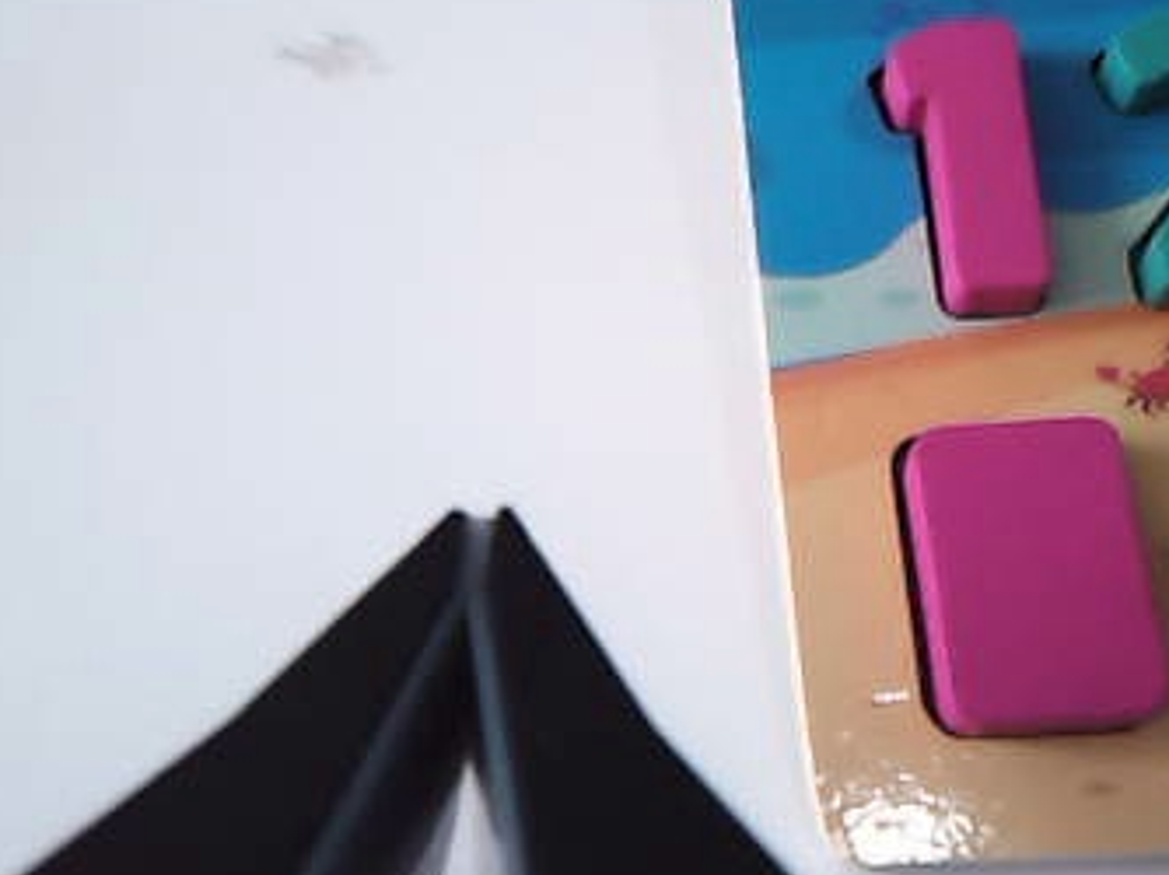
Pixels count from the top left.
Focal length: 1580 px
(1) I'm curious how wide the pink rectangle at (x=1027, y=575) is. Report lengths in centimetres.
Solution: 2.7
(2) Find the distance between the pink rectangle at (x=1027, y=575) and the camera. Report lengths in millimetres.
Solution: 180
